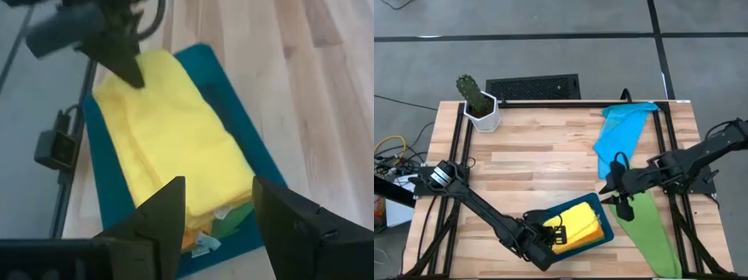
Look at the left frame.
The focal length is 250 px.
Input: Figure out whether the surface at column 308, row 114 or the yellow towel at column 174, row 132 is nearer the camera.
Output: The yellow towel at column 174, row 132
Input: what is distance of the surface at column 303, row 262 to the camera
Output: Around 6.6 cm
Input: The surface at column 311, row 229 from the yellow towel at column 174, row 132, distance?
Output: Around 20.8 cm
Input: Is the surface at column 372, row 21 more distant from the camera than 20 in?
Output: No
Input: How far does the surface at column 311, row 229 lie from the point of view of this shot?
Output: Around 6.2 cm
